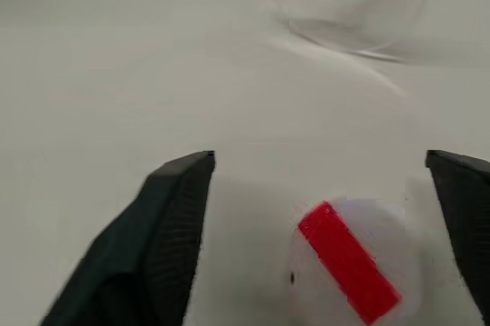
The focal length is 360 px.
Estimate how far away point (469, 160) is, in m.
0.087
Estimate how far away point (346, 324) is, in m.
0.090
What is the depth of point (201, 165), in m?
0.087
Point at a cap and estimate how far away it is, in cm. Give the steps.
Pixel: (353, 262)
Opposite edges: (289, 271), (419, 271)
Size in the image = 419 - 289 = 130 px
True size: about 3.6 cm
Depth = focal length * true size / size in the image = 360 * 3.6 / 130 = 10.0 cm
